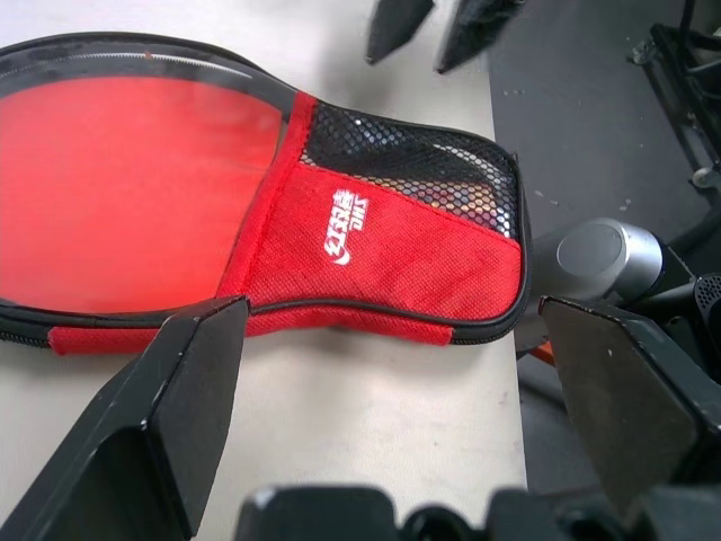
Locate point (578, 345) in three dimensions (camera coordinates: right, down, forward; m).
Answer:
(0.044, 0.015, 0.089)

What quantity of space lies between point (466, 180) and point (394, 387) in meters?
0.104

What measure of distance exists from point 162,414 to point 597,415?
0.074m

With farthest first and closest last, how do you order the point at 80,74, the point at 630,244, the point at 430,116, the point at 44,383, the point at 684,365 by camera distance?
1. the point at 630,244
2. the point at 430,116
3. the point at 80,74
4. the point at 44,383
5. the point at 684,365

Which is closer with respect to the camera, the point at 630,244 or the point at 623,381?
the point at 623,381

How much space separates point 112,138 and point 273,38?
0.131m

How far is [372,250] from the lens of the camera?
180 millimetres

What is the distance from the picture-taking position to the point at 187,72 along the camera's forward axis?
0.721 feet

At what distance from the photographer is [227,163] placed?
7.83 inches

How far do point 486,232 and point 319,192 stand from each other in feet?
0.248

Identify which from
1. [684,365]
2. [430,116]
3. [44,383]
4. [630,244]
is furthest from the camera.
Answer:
[630,244]

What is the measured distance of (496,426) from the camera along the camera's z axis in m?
0.183

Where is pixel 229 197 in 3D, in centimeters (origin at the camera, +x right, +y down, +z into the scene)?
(-5.6, -3.2, 19.0)

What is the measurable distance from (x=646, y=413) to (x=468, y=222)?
13.7 cm

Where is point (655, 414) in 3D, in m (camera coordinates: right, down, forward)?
(0.045, 0.021, 0.066)

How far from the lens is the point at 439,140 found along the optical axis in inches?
8.69

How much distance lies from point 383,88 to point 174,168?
0.460ft

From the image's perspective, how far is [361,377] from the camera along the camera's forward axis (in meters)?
0.173

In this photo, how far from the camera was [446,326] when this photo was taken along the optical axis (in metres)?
0.172

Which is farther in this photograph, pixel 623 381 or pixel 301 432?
pixel 301 432

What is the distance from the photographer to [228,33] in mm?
268

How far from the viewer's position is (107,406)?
61 millimetres

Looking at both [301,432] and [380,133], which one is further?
[380,133]
